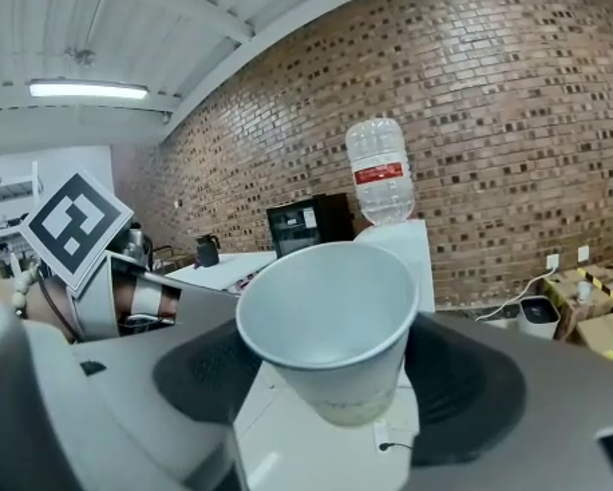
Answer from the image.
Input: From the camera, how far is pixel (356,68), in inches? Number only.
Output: 37.7
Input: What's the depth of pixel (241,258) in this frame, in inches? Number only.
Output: 54.1
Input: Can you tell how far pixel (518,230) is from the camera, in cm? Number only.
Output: 78.0
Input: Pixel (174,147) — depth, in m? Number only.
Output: 2.402
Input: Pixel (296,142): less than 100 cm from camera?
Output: no
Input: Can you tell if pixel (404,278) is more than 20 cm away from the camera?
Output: no
